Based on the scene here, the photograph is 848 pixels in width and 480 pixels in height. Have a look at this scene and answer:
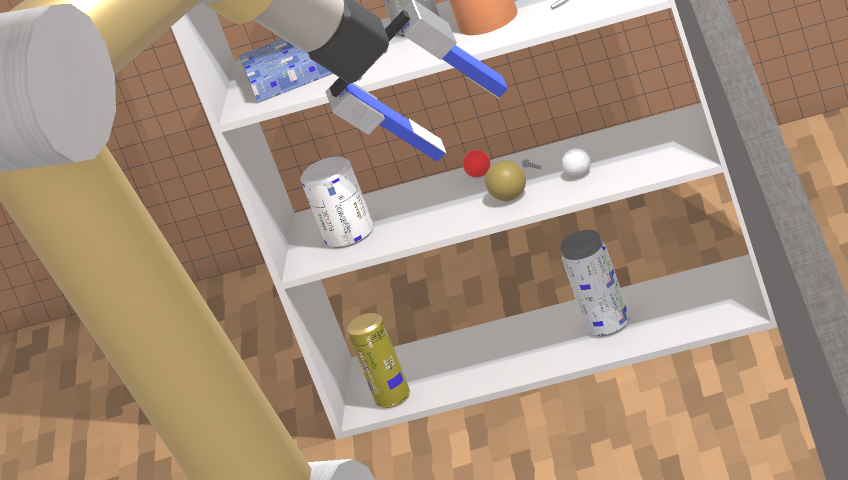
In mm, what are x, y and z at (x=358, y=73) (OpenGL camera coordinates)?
(-56, 143, -2623)

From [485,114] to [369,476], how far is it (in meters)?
2.462

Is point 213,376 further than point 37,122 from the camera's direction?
Yes

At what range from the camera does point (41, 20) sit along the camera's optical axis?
78.79 inches

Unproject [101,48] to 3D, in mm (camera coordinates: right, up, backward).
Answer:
(-219, 130, -2064)

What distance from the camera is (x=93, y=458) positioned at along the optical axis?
4.539 meters

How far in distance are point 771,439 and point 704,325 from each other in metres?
0.328

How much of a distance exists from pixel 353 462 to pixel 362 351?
1990 mm

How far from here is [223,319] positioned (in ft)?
15.739

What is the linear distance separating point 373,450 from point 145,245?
2193mm

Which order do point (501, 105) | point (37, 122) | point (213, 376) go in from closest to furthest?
point (37, 122), point (213, 376), point (501, 105)

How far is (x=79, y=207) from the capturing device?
2.074 m

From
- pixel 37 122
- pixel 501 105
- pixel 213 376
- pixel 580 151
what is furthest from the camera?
pixel 501 105

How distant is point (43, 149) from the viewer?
2003mm

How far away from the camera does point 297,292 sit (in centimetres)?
430.9

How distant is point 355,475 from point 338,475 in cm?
2.7

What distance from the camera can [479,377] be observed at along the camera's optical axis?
435.4cm

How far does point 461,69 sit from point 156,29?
1.450ft

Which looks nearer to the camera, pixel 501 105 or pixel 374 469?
pixel 374 469

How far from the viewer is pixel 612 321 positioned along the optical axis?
432.3 centimetres

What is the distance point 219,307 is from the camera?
483.8 centimetres

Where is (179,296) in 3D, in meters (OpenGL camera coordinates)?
(-0.173, -0.040, -2.157)
